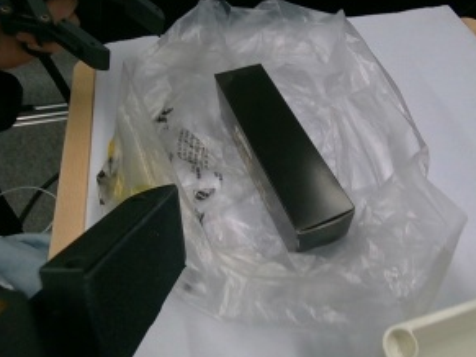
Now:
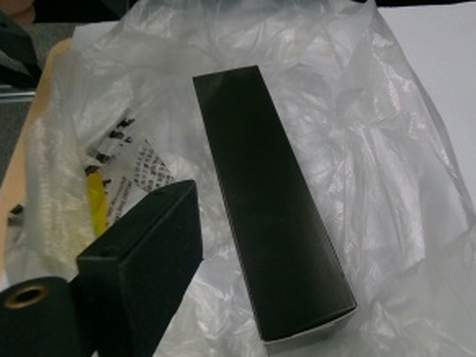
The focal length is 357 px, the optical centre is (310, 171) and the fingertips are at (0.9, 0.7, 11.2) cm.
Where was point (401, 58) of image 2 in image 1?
[366, 49]
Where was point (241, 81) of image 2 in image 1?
[250, 75]
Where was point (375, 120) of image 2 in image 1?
[353, 91]
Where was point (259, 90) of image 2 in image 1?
[265, 80]
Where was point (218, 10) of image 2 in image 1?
[228, 24]
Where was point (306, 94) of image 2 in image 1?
[295, 85]
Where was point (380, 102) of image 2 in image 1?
[355, 79]
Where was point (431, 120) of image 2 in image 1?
[390, 87]
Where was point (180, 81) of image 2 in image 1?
[202, 79]
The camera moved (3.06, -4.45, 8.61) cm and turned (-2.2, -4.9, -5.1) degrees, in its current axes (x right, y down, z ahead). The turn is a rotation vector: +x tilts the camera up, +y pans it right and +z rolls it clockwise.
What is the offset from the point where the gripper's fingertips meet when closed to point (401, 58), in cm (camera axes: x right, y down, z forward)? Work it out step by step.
Same point in image 1: (366, 49)
Lens distortion: small
Corrected for the turn = (366, 49) rotated by (2.2, 4.9, 5.1) degrees = (410, 38)
Shift in y = 38 - 58 = -20 px
Pixels from centre = 38 - 171 = -133 px
Depth = (focal length * move down - pixels from centre * move ahead) / shift = (357 * (-4.45) - (-133) * 8.61) / (-20) = (-1588.65 - (-1145.13)) / (-20) = -443.52 / (-20) = 22.2 cm
Right of the camera = (x - centre x) * depth / focal length = (401 - 310) * 22.2 / 357 = 5.7 cm
Down from the camera = (y - centre y) * depth / focal length = (58 - 171) * 22.2 / 357 = -7.0 cm
Offset = (right, down, depth) - fingertips = (5.7, -7.0, 22.2) - (0.9, 0.7, 11.2) = (4.8, -7.7, 11.0) cm
Would closing now pinch that exact spot? no
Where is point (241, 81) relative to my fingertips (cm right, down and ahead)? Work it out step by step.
Same point in image 1: (250, 75)
Lens distortion: small
Corrected for the turn = (250, 75) rotated by (2.2, 4.9, 5.1) degrees = (290, 58)
Shift in x = 290 - 241 = 49 px
Pixels from centre = 290 - 310 = -20 px
Depth = (focal length * move right - pixels from centre * move ahead) / shift = (357 * 3.06 - (-20) * 8.61) / 49 = (1092.42 - (-172.2)) / 49 = 1264.62 / 49 = 25.8 cm
Right of the camera = (x - centre x) * depth / focal length = (241 - 310) * 25.8 / 357 = -5.0 cm
Down from the camera = (y - centre y) * depth / focal length = (81 - 171) * 25.8 / 357 = -6.5 cm
Offset = (right, down, depth) - fingertips = (-5.0, -6.5, 25.8) - (0.9, 0.7, 11.2) = (-5.9, -7.2, 14.6) cm
Would closing now pinch that exact spot? no
